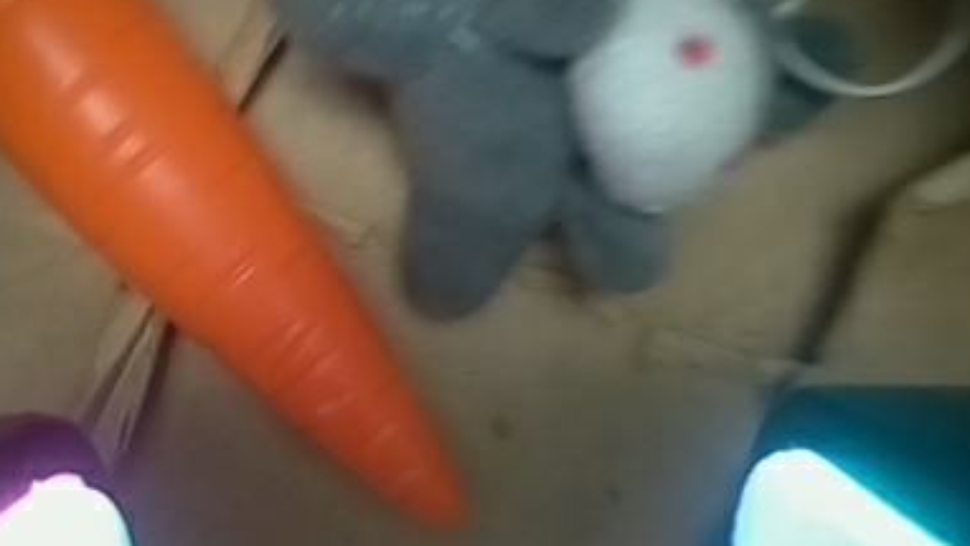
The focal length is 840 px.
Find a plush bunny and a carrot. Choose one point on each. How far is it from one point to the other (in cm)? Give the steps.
Plush bunny: pixel (580, 90), depth ≈ 10.1 cm
Carrot: pixel (181, 212), depth ≈ 10.6 cm
Difference across the image ≈ 5.1 cm
Depth difference = 10.6 - 10.1 = 0.5 cm
Straight-line distance = √(difference across the image² + depth difference²) = √(5.1² + 0.5²) = 5.1 cm
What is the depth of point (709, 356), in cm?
14.0
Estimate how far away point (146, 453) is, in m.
0.132
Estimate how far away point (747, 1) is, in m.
0.102
